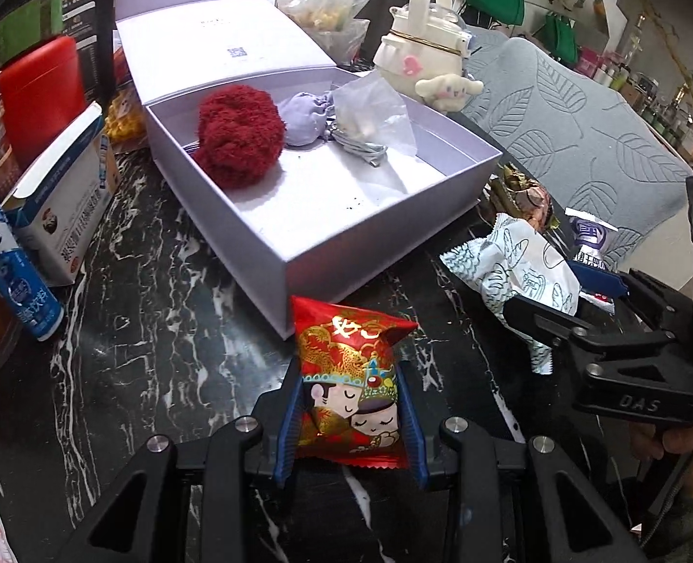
Camera-to-point (470, 354) range? No need to be exact. Answer: 16 cm.
Can you tell how far point (354, 116) is from the camera? No need to be exact. Answer: 21 cm.
How far off is point (269, 536) from whoever took this picture? No need to be exact. Answer: 9 cm.
Say whether point (119, 185) is located less than 30 cm from the camera that shot this. Return a boolean. Answer: True
